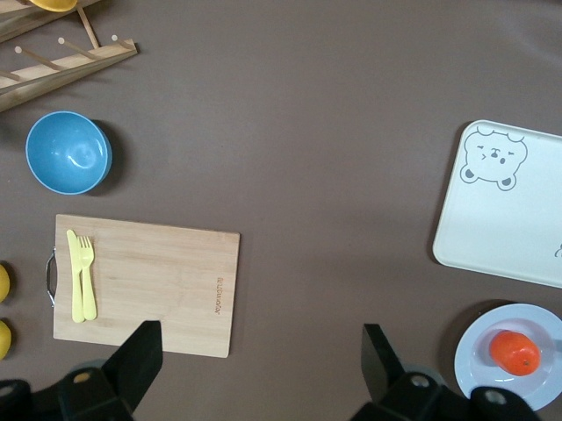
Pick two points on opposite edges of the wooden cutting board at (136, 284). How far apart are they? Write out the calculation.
Actual size ≈ 32.5 cm
Edges: (57, 276), (233, 295)
Size in the image = √((233 − 57)² + (295 − 276)²) = 177 px
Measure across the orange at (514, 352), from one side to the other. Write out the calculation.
Actual size ≈ 6.9 cm
Edges: (500, 367), (528, 340)
Size in the image = √((528 − 500)² + (367 − 340)²) = 39 px
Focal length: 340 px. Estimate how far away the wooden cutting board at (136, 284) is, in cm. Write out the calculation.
Depth = focal length × actual size ÷ size in the image = 340 × 32.5 ÷ 177 = 62.4 cm
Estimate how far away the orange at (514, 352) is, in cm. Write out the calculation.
Depth = focal length × actual size ÷ size in the image = 340 × 6.9 ÷ 39 = 60.2 cm
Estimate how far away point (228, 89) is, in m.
0.588
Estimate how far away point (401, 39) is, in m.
0.579
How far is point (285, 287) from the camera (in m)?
0.633
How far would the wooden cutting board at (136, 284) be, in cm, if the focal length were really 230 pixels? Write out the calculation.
Depth = focal length × actual size ÷ size in the image = 230 × 32.5 ÷ 177 = 42.2 cm
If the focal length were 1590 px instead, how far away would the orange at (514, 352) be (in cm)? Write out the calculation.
Depth = focal length × actual size ÷ size in the image = 1590 × 6.9 ÷ 39 = 281.3 cm
